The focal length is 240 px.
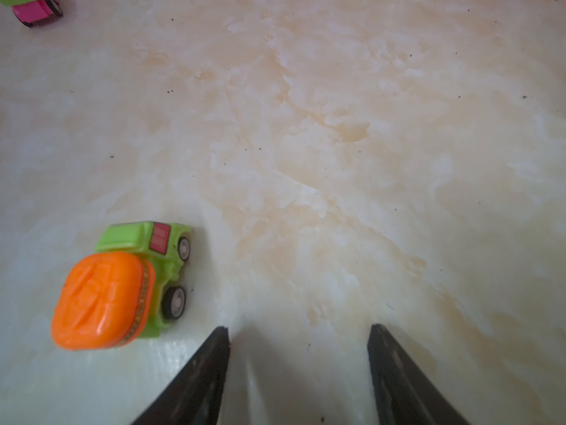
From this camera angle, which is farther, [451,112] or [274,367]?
[451,112]

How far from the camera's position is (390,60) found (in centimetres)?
16.0

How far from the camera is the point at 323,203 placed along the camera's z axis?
0.12 metres

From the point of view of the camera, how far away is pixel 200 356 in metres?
0.08

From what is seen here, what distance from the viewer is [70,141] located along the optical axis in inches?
6.37

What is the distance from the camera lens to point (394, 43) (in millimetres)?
166

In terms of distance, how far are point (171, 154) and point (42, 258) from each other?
0.08 meters

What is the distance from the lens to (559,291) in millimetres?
96

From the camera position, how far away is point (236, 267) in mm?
118

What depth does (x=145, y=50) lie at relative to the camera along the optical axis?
0.632ft

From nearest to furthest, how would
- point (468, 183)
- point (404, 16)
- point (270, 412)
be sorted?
1. point (270, 412)
2. point (468, 183)
3. point (404, 16)

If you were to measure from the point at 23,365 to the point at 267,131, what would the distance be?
0.504 ft

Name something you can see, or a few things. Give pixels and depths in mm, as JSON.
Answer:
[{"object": "orange-topped green truck", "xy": [113, 290], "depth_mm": 90}]

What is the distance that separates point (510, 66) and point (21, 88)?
0.35 metres

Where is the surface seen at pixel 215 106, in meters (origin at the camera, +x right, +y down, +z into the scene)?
(-0.045, -0.067, 0.161)

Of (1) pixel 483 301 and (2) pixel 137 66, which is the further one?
(2) pixel 137 66

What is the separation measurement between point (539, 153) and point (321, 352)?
0.499 feet

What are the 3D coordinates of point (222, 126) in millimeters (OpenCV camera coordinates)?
(-38, -51, 153)
